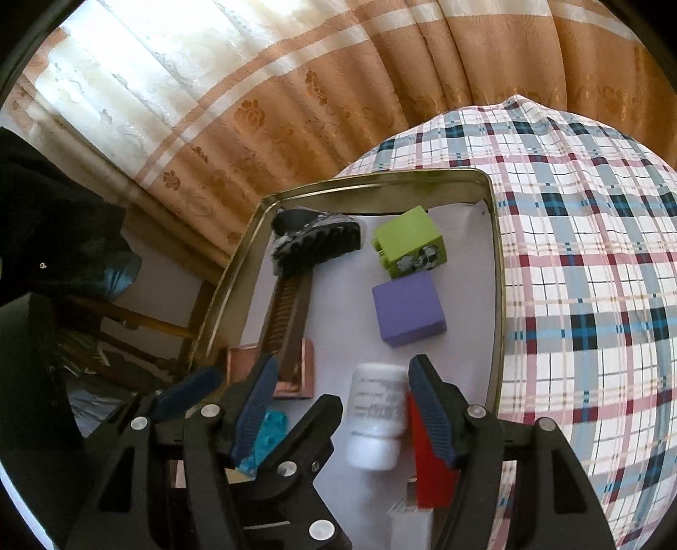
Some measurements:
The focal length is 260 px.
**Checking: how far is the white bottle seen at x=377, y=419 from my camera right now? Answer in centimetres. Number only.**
11

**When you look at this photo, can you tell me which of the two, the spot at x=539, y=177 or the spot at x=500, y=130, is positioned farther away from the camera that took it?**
spot at x=500, y=130

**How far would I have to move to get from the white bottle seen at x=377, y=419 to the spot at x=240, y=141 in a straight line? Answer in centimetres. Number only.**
61

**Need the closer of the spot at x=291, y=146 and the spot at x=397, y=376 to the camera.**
spot at x=397, y=376

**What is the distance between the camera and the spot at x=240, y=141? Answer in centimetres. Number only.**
49

